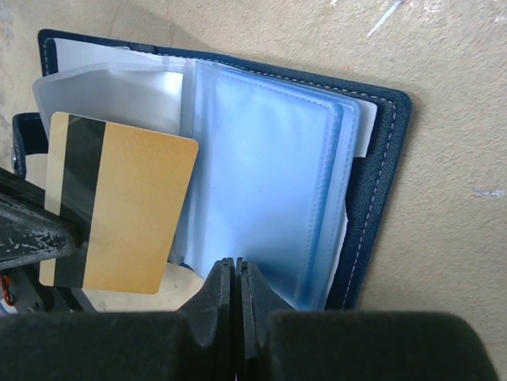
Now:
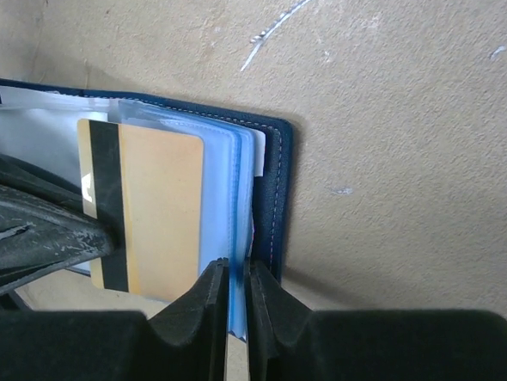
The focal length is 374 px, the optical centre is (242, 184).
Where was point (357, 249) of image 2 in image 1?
[500, 268]
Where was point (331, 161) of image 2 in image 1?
[480, 153]
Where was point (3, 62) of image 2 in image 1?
[78, 26]
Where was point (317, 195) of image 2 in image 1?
[452, 195]
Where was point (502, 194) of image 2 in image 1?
out of view
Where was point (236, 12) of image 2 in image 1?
out of view
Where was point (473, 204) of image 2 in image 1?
out of view
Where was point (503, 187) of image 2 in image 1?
out of view
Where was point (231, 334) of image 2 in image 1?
hidden
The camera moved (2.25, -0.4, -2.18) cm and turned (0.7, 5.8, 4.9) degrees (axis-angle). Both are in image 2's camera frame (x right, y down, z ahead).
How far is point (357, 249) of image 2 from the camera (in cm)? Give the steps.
In image 1: (500, 268)
Lens distortion: small
Without the rotation = (500, 268) rotated by (-0.7, -5.8, -4.9) degrees = (454, 248)
Parallax in x = 454 - 357 = 97 px
Pixels from centre = 454 - 242 = 212 px
Depth = (focal length * move right - pixels from centre * move ahead) / parallax = (374 * 2.25 - 212 * (-2.18)) / 97 = (841.5 - (-462.16)) / 97 = 1303.66 / 97 = 13.4 cm
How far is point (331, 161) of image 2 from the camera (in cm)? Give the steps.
In image 1: (480, 153)
Lens distortion: small
Without the rotation = (480, 153) rotated by (-0.7, -5.8, -4.9) degrees = (427, 142)
Parallax in x = 427 - 331 = 96 px
Pixels from centre = 427 - 242 = 185 px
Depth = (focal length * move right - pixels from centre * move ahead) / parallax = (374 * 2.25 - 185 * (-2.18)) / 96 = (841.5 - (-403.3)) / 96 = 1244.8 / 96 = 13.0 cm
